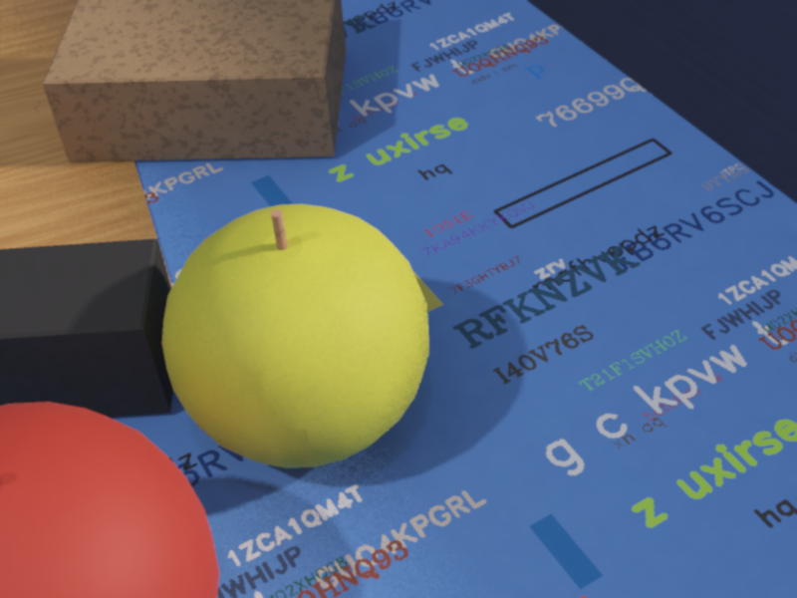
Operator: dist the point at (49, 534) to the box @ (198, 80), in mm?
Robot: About 186mm
Operator: Estimate the camera's range to the point at (49, 534). (in mm)
Robot: About 198mm
Operator: Does the box @ (198, 80) or the point at (723, 390) sit farther from the camera?
Robot: The box @ (198, 80)
Operator: Of the point at (411, 523) and the point at (669, 39), which has the smaller depth?
Robot: The point at (411, 523)
